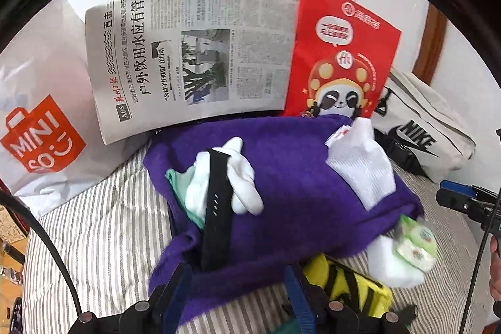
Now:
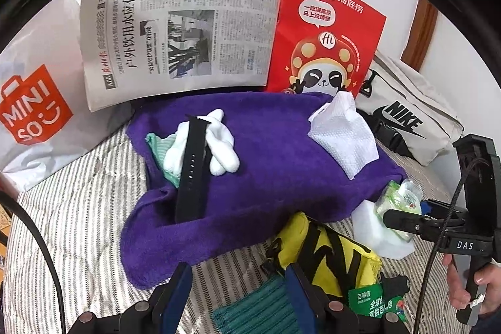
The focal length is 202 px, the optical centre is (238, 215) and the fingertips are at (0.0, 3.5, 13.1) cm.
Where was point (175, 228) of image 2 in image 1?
[204, 278]
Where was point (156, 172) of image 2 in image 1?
[178, 212]
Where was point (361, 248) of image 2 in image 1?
[375, 285]
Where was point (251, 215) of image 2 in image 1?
[275, 263]
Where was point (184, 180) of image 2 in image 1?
[208, 222]
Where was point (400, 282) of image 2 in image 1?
[409, 310]
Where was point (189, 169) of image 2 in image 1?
[212, 211]
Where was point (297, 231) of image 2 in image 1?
[317, 275]
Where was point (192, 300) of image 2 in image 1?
out of view
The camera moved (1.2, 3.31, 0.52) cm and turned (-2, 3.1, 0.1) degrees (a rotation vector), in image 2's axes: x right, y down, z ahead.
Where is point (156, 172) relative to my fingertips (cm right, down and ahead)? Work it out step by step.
In image 1: (178, 212)
Lens distortion: too large to triangulate
Depth ~ 18.1 cm
Right of the camera ~ -8.0 cm
Down from the camera ~ -4.2 cm
Offset = (right, down, depth) - fingertips = (-8.0, -4.2, 18.1) - (0.0, 3.5, 13.1) = (-8.0, -7.7, 5.0) cm
If I closed now, would that point be between the fingertips? no
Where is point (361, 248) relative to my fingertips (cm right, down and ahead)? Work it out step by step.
In image 1: (375, 285)
Lens distortion: too large to triangulate
Depth ~ 16.6 cm
Right of the camera ~ 11.8 cm
Down from the camera ~ 3.2 cm
Offset = (right, down, depth) - fingertips = (11.8, 3.2, 16.6) - (0.0, 3.5, 13.1) = (11.8, -0.3, 3.5) cm
If I closed now, would that point be between the fingertips? no
